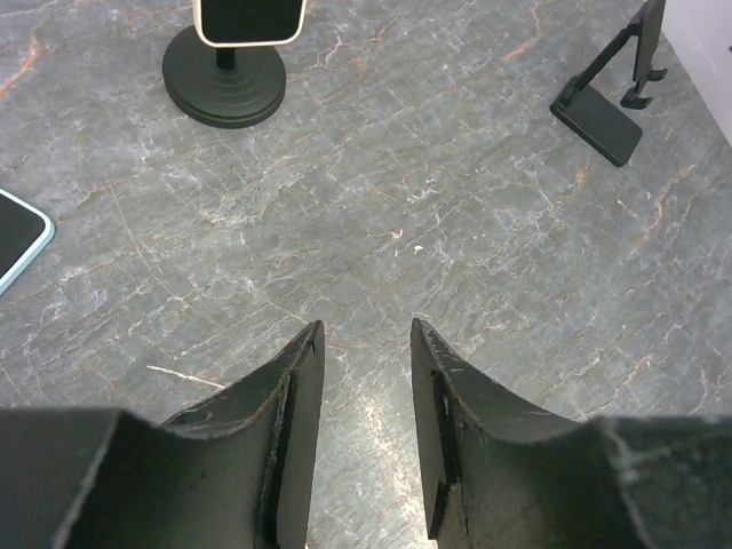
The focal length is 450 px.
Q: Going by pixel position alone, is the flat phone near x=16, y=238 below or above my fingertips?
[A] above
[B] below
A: [A]
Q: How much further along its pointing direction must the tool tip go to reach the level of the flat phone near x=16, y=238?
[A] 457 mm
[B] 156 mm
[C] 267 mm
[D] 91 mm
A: [B]
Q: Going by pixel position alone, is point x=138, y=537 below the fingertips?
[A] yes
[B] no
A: [A]
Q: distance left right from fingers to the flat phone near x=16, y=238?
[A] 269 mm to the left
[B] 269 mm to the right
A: [A]
